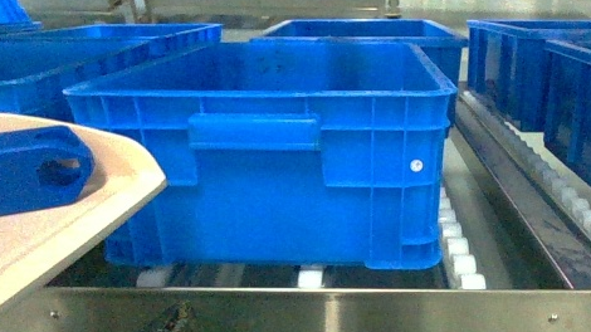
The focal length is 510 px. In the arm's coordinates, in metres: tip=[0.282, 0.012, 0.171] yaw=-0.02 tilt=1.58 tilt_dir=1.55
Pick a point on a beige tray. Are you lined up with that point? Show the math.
Beige tray: pixel (3, 257)
Spot straight below the gripper: below the image
Error right in the image ≈ -0.198 m
Error up in the image ≈ 0.139 m
Image right, in the arm's axes = (cos(yaw), sin(yaw)) = (cos(-0.02), sin(-0.02)) = (1.000, -0.020)
Image up, in the arm's axes = (-sin(yaw), cos(yaw)) = (0.020, 1.000)
Move = error right × image right + error up × image up = -0.198 × (1.000, -0.020) + 0.139 × (0.020, 1.000) = (-0.195, 0.143) m
Target = tip + move = (0.282, 0.012) + (-0.195, 0.143) = (0.087, 0.155) m
Length of the move = √((-0.195)² + 0.143²) = 0.242 m
Lined up (within 0.02 m)? 0.242 ≥ 0.02, so no
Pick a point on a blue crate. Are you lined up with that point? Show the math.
Blue crate: pixel (299, 150)
Spot straight below the gripper: below the image
Error right in the image ≈ -0.056 m
Error up in the image ≈ 0.288 m
Image right, in the arm's axes = (cos(yaw), sin(yaw)) = (cos(-0.02), sin(-0.02)) = (1.000, -0.020)
Image up, in the arm's axes = (-sin(yaw), cos(yaw)) = (0.020, 1.000)
Move = error right × image right + error up × image up = -0.056 × (1.000, -0.020) + 0.288 × (0.020, 1.000) = (-0.050, 0.289) m
Target = tip + move = (0.282, 0.012) + (-0.050, 0.289) = (0.232, 0.301) m
Length of the move = √((-0.050)² + 0.289²) = 0.293 m
Lined up (within 0.02 m)? 0.293 ≥ 0.02, so no
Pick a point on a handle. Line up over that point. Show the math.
Handle: pixel (213, 131)
Spot straight below the gripper: below the image
Error right in the image ≈ -0.124 m
Error up in the image ≈ 0.291 m
Image right, in the arm's axes = (cos(yaw), sin(yaw)) = (cos(-0.02), sin(-0.02)) = (1.000, -0.020)
Image up, in the arm's axes = (-sin(yaw), cos(yaw)) = (0.020, 1.000)
Move = error right × image right + error up × image up = -0.124 × (1.000, -0.020) + 0.291 × (0.020, 1.000) = (-0.118, 0.293) m
Target = tip + move = (0.282, 0.012) + (-0.118, 0.293) = (0.164, 0.305) m
Length of the move = √((-0.118)² + 0.293²) = 0.316 m
Lined up to begin with (within 0.02 m)? 0.316 ≥ 0.02, so no
